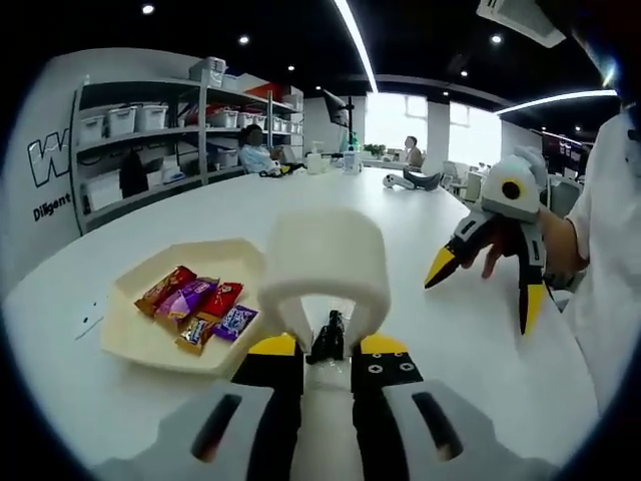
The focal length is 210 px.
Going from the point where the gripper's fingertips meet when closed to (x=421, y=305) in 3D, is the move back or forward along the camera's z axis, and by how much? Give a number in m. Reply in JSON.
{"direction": "forward", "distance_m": 0.078}

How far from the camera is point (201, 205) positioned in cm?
57.6

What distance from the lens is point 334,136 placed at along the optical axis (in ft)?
15.77

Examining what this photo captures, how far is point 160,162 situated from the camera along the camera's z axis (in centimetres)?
158.0

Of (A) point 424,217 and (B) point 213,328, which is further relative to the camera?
(A) point 424,217

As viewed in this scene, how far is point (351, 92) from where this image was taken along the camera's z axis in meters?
4.67

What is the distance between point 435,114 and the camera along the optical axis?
4.38 meters

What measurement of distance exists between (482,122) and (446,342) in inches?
258.21

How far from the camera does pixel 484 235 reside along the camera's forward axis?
19.7 centimetres

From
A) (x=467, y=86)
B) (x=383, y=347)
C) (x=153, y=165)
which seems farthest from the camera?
(x=467, y=86)

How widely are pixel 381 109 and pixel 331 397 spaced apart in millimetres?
6023

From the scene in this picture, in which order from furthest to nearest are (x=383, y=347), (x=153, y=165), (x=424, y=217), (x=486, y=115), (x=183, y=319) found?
(x=486, y=115), (x=153, y=165), (x=424, y=217), (x=183, y=319), (x=383, y=347)

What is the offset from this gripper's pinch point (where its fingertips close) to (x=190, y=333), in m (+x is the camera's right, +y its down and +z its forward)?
(-0.110, 0.027, 0.015)

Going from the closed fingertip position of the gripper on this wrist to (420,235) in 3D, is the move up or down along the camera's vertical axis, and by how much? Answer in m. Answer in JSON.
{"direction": "up", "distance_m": 0.060}

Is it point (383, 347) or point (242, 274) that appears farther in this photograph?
point (242, 274)

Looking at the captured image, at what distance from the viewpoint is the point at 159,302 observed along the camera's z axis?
15.8 centimetres

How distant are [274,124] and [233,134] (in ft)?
3.11

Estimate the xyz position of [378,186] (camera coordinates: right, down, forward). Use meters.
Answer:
(0.220, -0.223, 0.840)

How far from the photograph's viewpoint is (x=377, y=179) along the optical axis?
3.412 ft

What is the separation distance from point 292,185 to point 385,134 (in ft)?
16.89

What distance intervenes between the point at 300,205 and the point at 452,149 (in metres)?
5.82

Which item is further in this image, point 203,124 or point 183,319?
point 203,124

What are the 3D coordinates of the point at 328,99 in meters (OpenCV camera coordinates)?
(0.027, -1.321, 1.667)

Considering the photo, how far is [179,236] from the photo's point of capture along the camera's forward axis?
35.6 cm

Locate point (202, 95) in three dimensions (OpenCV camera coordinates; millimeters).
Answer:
(-1331, -1578, 1607)

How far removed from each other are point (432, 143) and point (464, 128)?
1119 mm

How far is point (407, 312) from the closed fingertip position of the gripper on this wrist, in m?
0.11
